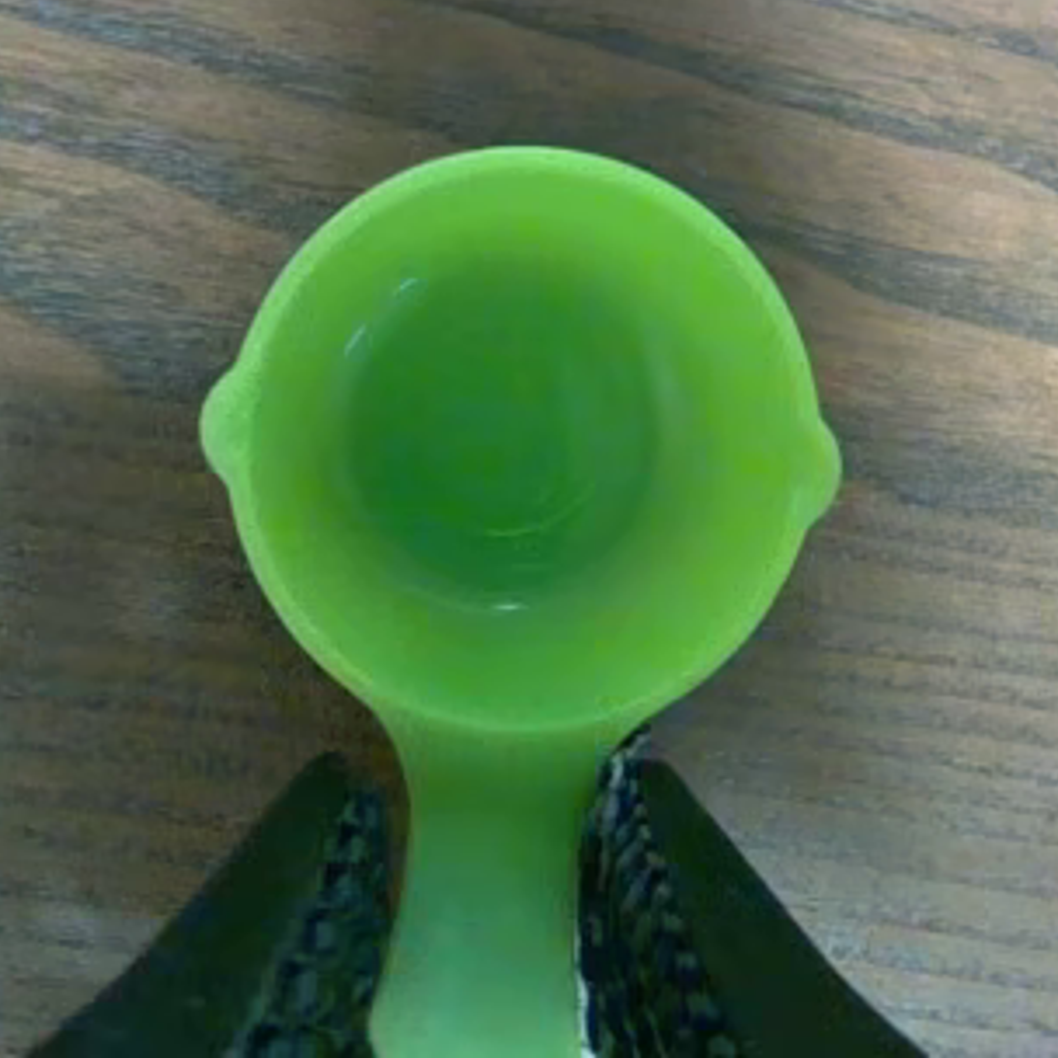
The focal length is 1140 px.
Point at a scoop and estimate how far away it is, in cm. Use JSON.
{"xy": [527, 450], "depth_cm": 9.7}
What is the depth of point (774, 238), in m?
0.12
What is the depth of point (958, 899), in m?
0.12
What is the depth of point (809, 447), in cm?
8.2
